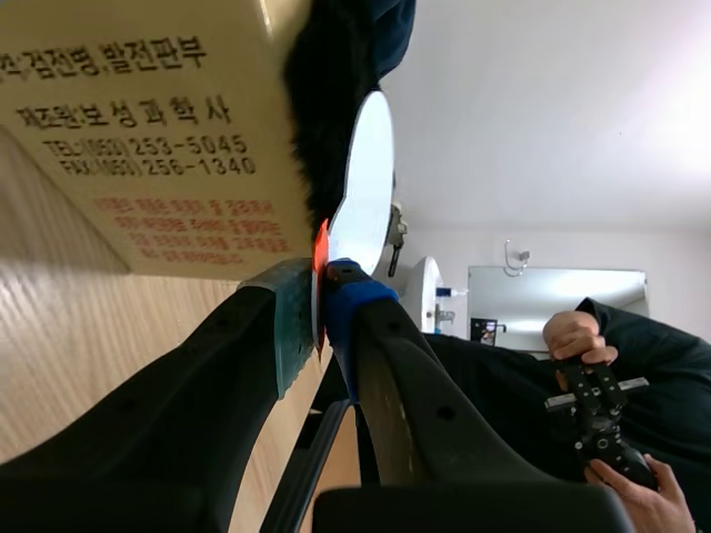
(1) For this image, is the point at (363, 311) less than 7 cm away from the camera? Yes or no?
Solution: No.
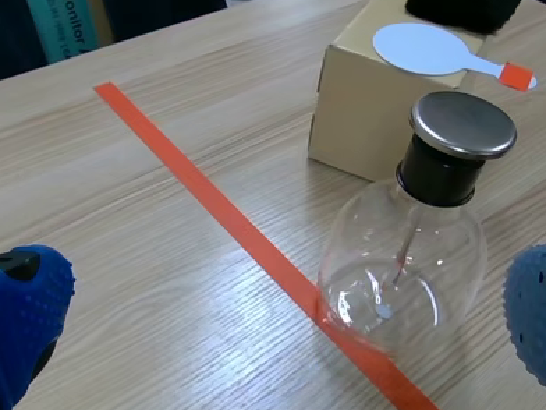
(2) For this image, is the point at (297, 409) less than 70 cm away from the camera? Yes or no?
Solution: Yes.
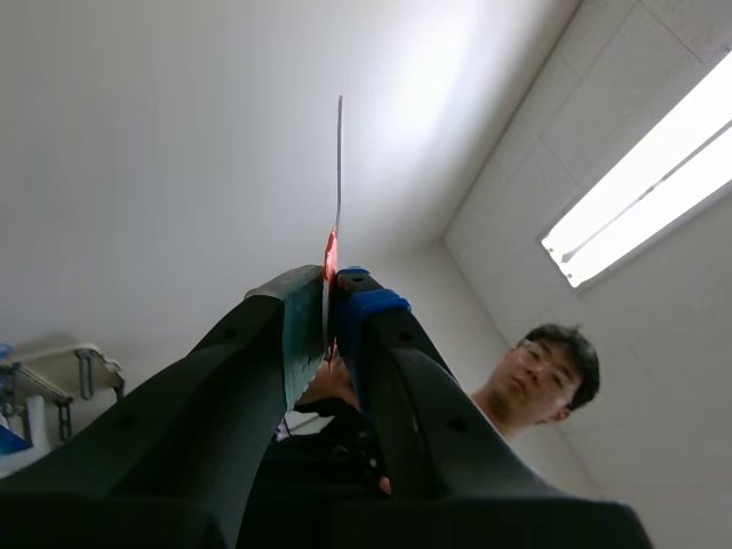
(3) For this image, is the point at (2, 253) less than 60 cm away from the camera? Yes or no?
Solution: No.
